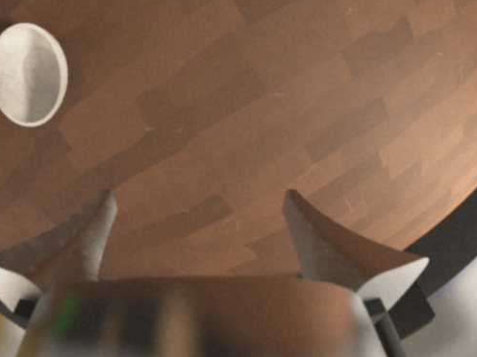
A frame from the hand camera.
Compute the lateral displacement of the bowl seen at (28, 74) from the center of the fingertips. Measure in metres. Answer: Roughly 0.156 m to the left for the bowl seen at (28, 74).
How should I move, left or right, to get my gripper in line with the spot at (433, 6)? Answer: Right, I think.
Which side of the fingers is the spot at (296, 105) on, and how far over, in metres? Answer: Estimate: 0.082 m to the right.
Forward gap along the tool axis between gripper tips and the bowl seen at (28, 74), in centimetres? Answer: About 10.5 cm along the axis.
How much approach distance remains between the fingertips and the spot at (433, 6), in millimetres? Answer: 101 mm more.
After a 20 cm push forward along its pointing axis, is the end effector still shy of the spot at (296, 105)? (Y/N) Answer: N
